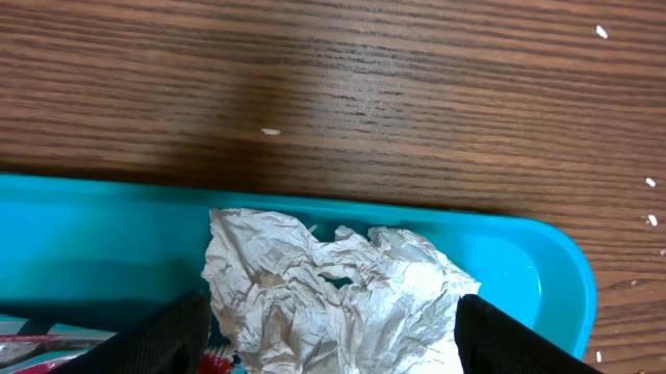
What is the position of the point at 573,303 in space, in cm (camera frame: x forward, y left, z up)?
(14.9, -10.7, -5.2)

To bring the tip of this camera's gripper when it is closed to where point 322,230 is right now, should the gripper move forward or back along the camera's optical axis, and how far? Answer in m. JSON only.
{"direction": "forward", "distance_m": 0.042}

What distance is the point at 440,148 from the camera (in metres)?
0.142

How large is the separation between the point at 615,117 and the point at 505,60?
0.196ft

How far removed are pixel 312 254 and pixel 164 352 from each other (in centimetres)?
6.5

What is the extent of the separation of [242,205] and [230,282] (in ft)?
0.103

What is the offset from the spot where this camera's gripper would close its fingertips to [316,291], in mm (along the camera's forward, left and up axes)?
(37, 6, -7)

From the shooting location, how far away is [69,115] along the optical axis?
123mm

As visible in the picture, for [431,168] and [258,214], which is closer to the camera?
[258,214]

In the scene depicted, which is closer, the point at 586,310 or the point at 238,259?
the point at 238,259

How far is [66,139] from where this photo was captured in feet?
0.409

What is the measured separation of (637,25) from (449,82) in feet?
0.276

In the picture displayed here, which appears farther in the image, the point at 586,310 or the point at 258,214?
the point at 586,310

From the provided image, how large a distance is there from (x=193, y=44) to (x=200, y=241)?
0.075 metres

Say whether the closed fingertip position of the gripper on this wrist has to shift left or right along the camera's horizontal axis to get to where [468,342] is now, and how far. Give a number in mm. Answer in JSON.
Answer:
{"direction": "right", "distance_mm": 36}

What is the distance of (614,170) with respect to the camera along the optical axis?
15.4cm

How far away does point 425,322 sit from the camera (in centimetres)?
14.0

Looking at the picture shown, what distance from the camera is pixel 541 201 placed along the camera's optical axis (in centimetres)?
15.3

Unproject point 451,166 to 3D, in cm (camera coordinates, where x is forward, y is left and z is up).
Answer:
(14.4, -5.0, 0.9)

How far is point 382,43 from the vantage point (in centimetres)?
13.0

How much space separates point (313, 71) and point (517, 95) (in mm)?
86

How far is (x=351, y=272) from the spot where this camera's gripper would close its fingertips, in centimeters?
4.0

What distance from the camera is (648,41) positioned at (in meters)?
0.142

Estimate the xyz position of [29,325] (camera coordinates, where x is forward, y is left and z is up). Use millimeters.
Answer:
(124, 113, -51)

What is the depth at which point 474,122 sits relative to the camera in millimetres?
141
